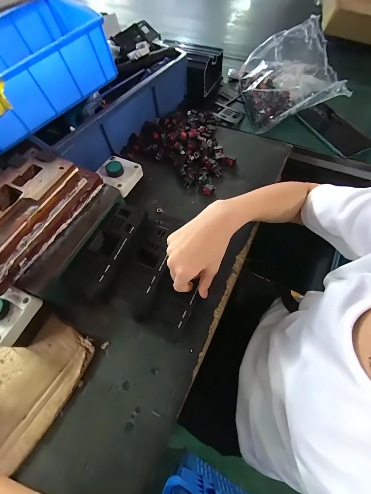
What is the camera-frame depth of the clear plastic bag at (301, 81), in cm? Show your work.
Edge pixels: (249, 122), (346, 80)
True span across the line of sight ~ 23.6 cm
Span in the image = sqrt((346 - 249)**2 + (122 - 80)**2) = 106 px
Focal length ~ 220 px
Depth = focal length * true span / span in the image = 220 * 23.6 / 106 = 49.0 cm
